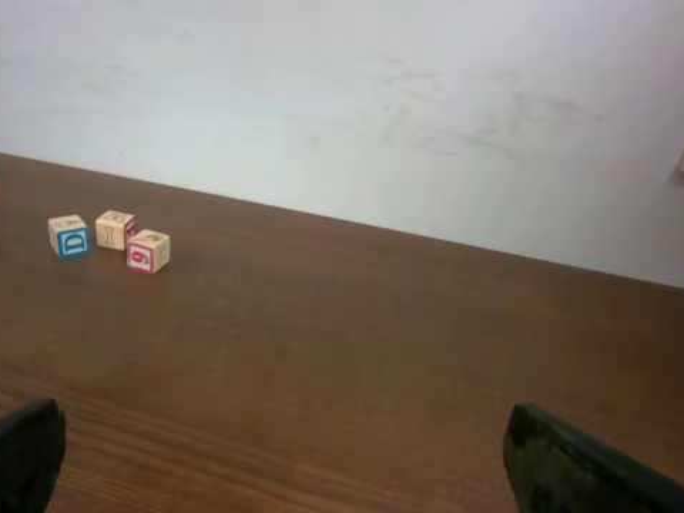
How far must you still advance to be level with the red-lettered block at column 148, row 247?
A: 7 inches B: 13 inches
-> B: 13 inches
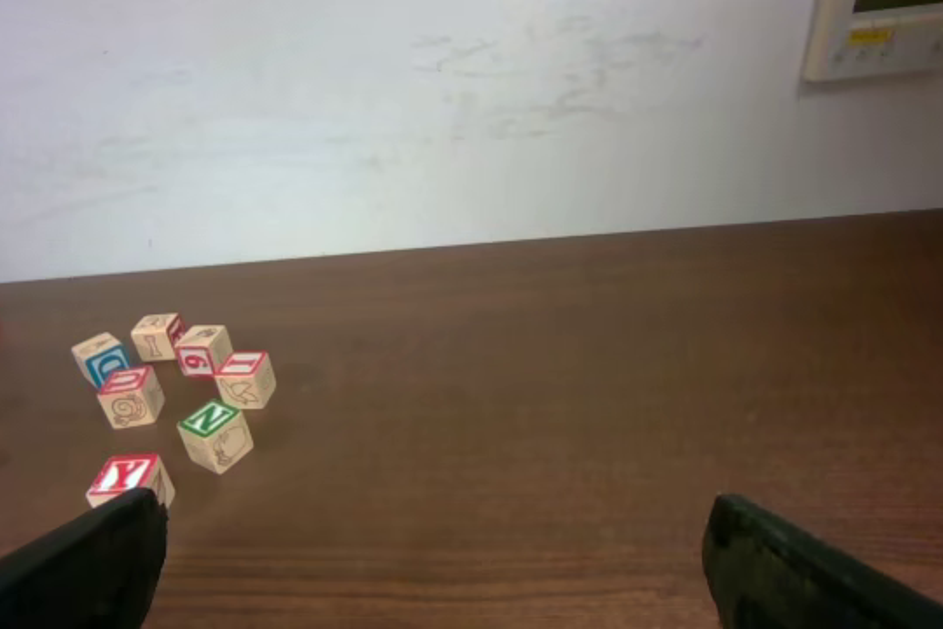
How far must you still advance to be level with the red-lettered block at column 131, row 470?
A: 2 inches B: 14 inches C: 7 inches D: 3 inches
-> C: 7 inches
